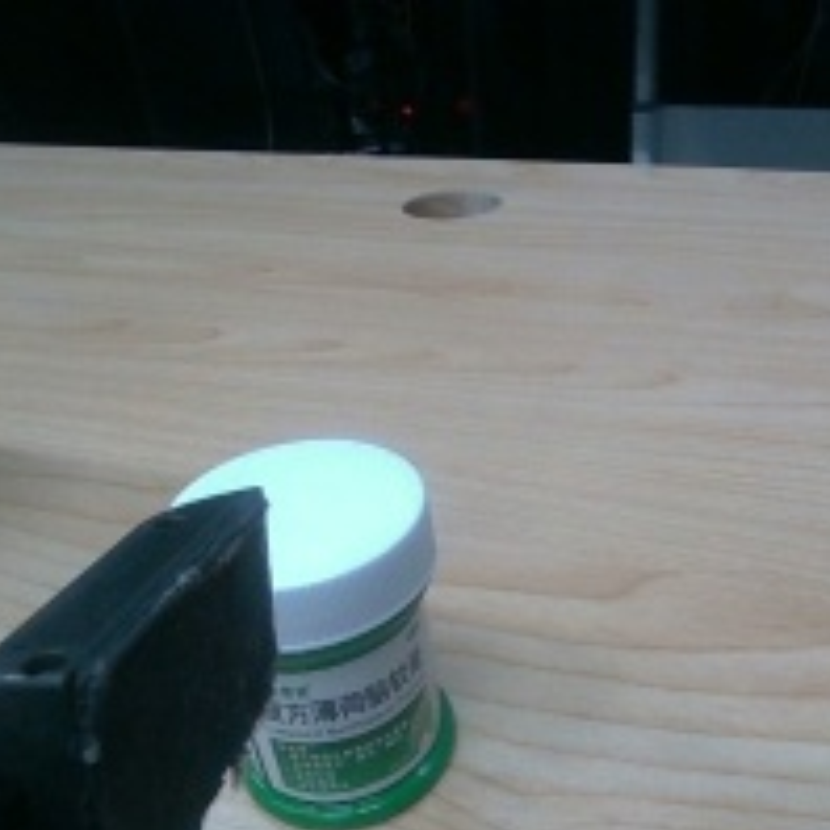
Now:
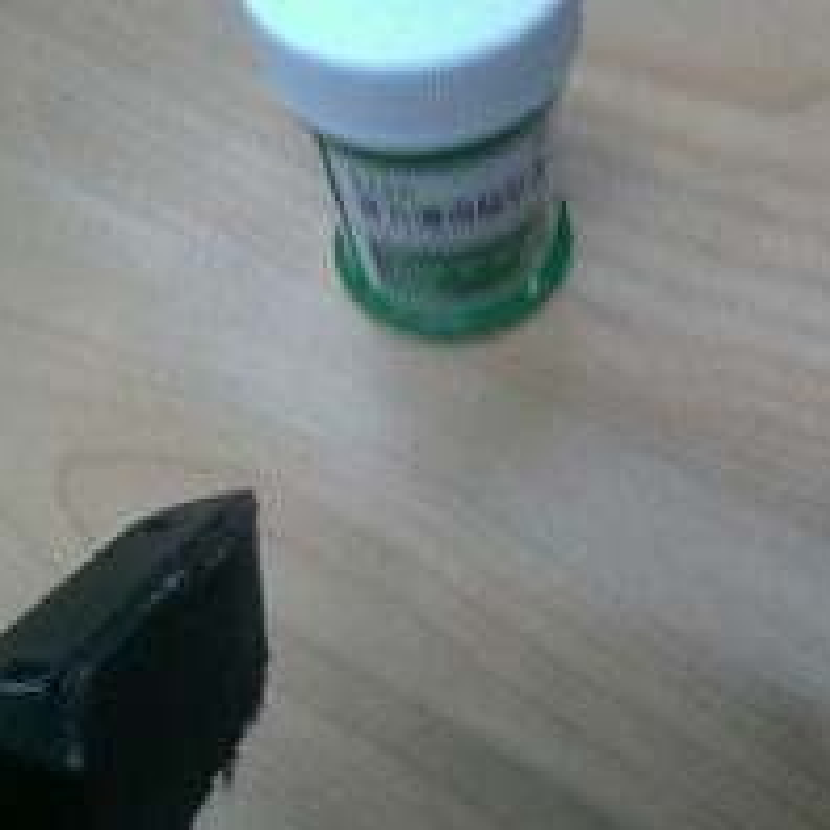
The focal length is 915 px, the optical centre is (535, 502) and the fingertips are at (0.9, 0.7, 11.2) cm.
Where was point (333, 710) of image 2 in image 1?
out of view
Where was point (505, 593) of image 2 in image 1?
out of view
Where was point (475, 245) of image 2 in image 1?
[367, 727]
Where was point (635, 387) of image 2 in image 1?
out of view
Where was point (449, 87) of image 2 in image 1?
[333, 595]
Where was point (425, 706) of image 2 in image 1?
out of view
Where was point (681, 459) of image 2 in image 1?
out of view
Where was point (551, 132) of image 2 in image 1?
[424, 633]
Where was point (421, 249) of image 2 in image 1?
[319, 738]
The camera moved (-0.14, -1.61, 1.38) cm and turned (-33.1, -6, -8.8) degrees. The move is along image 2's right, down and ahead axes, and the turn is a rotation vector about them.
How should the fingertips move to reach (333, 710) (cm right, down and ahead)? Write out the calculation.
In image 1: out of view, so can't triangulate
Depth by eye ≈ 12.3 cm
Right of the camera = (x - centre x) × depth / focal length = (333 - 535) × 12.3 / 915 = -2.7 cm
Down from the camera = (y - centre y) × depth / focal length = (710 - 502) × 12.3 / 915 = 2.8 cm
From the fingertips = (right, down, depth) - fingertips = (-2.7, 2.8, 12.3) - (0.9, 0.7, 11.2) = (-3.6, 2.1, 1.1) cm
Would the fingertips close on that exact spot? no
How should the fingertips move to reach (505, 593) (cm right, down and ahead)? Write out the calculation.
In image 1: out of view, so can't triangulate
Depth by eye ≈ 12.9 cm
Right of the camera = (x - centre x) × depth / focal length = (505 - 535) × 12.9 / 915 = -0.4 cm
Down from the camera = (y - centre y) × depth / focal length = (593 - 502) × 12.9 / 915 = 1.3 cm
From the fingertips = (right, down, depth) - fingertips = (-0.4, 1.3, 12.9) - (0.9, 0.7, 11.2) = (-1.3, 0.6, 1.7) cm
Would the fingertips close on that exact spot? maybe
